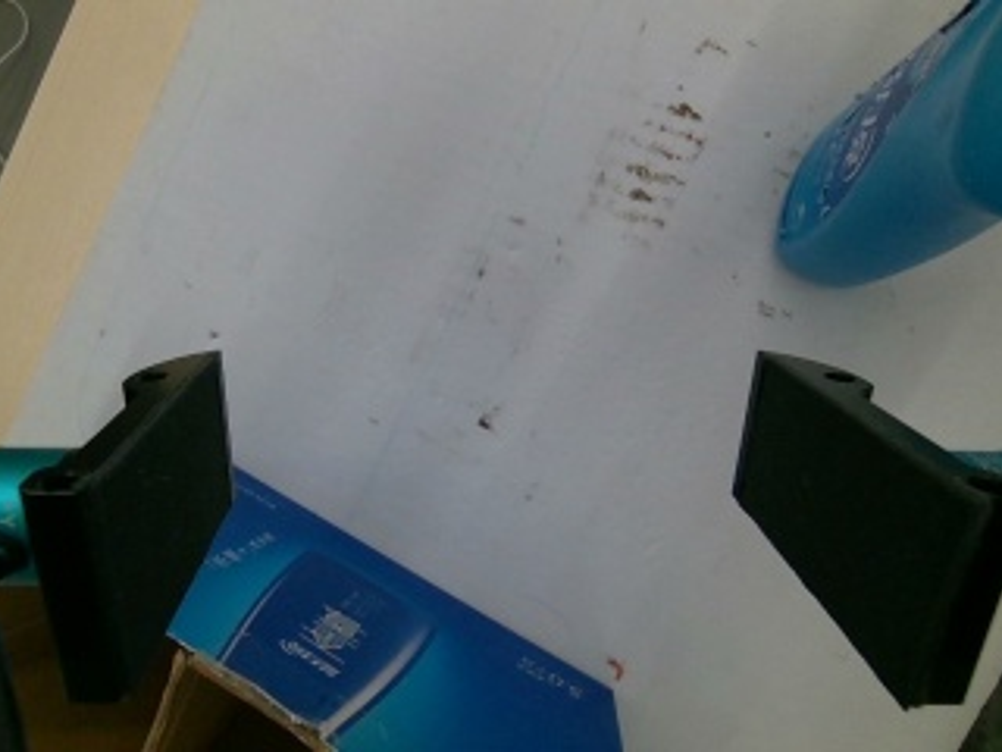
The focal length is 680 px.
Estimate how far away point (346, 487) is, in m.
0.359
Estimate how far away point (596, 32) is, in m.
0.338
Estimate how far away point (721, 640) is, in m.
0.326
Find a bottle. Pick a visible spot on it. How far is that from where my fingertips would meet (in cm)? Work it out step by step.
Where the fingertips would meet: at (484, 421), depth ≈ 11.4 cm
Bottle: at (953, 151), depth ≈ 17.8 cm
Ahead = object depth - fingertip depth = 17.8 - 11.4 = 6.4 cm
Right of the fingertips ≈ 13.0 cm
Down from the fingertips ≈ -6.7 cm
Total distance = √(ahead² + right² + down²) = √(6.4² + 13.0² + (-6.7)²) = 16.0 cm
